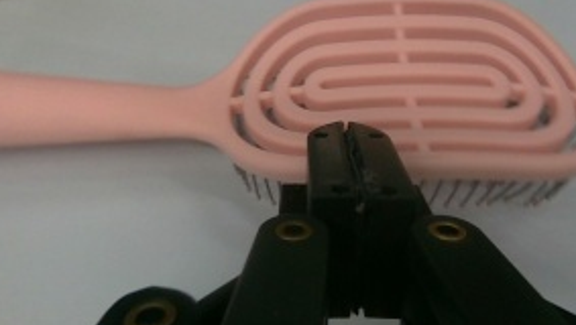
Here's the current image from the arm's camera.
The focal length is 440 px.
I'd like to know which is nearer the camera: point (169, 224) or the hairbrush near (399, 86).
The hairbrush near (399, 86)
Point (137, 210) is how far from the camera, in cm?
About 15.2 centimeters
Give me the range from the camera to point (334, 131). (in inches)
About 4.1 inches
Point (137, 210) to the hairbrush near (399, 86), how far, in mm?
About 95 millimeters
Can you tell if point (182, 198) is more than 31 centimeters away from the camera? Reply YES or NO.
NO
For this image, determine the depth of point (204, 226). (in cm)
About 14.8 centimeters
